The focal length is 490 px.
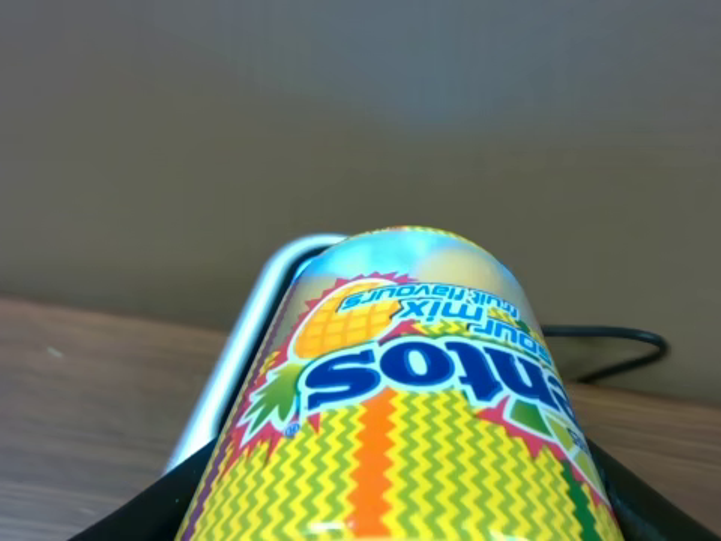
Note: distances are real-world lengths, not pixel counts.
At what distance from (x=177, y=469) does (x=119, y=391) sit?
193 millimetres

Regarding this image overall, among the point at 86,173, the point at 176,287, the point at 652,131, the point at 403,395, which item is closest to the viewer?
the point at 403,395

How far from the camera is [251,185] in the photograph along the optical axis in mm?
241

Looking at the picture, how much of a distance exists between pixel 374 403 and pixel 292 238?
20.2cm

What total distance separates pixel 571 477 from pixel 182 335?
0.827 feet

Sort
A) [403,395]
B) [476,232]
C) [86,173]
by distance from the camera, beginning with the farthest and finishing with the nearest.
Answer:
[86,173], [476,232], [403,395]

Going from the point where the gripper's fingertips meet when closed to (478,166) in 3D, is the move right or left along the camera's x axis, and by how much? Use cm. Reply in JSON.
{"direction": "right", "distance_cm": 4.5}

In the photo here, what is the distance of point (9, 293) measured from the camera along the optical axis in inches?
11.94

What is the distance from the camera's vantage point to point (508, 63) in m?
0.188

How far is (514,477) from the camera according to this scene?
2.05 inches

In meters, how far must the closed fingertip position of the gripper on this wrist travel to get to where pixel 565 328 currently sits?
0.187

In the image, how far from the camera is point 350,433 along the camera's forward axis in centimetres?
5.6

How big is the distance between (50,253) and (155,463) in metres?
0.146

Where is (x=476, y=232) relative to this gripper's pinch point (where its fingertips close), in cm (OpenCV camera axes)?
(4.9, -5.3, 13.8)

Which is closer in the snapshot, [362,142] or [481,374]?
[481,374]

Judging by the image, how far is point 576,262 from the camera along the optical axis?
23.1 cm

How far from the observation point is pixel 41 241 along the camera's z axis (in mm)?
283

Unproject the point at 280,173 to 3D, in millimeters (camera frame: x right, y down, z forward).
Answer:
(-37, -46, 234)

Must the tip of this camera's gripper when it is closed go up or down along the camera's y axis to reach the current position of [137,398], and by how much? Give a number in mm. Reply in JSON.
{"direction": "down", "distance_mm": 27}

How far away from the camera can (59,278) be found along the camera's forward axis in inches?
11.69

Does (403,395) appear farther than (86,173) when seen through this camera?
No

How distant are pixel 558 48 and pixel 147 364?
0.791 feet

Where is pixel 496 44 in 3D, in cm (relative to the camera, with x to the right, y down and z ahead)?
(5.3, -8.8, 18.5)

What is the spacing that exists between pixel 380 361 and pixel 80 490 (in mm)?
195

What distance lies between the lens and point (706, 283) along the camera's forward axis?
0.224 meters

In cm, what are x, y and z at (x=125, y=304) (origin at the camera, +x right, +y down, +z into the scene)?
(-13.8, 2.0, 30.1)
